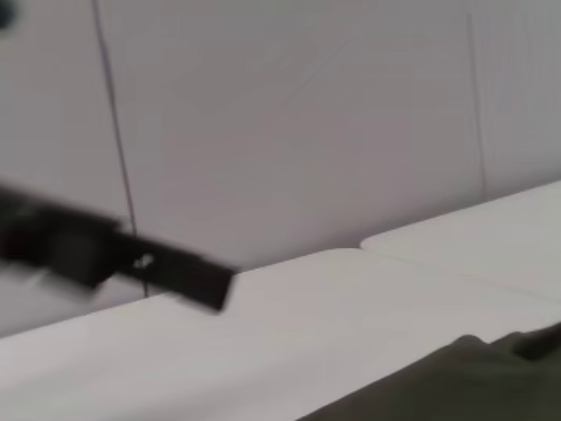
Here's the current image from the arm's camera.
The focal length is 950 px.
camera range to point 280,363 ... 65.3 cm.
point 142,368 depth estimate ... 68.8 cm.
point 142,187 depth ... 85.9 cm.
